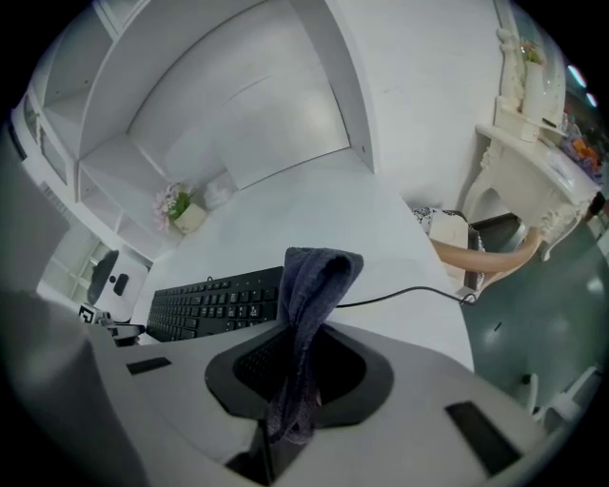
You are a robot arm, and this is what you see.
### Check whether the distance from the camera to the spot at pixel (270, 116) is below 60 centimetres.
Yes.

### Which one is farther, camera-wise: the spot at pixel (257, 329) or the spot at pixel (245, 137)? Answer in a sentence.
Of the pair the spot at pixel (257, 329) and the spot at pixel (245, 137), the one farther out is the spot at pixel (245, 137).

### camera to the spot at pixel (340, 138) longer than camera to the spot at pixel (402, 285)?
Yes.

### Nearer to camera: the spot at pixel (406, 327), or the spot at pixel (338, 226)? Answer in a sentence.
Comparing how far the spot at pixel (406, 327) and the spot at pixel (338, 226) are from the camera, the nearer is the spot at pixel (406, 327).

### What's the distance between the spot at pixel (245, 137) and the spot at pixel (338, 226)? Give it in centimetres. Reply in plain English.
Straight-line distance, the spot at pixel (245, 137) to the spot at pixel (338, 226): 42 centimetres.

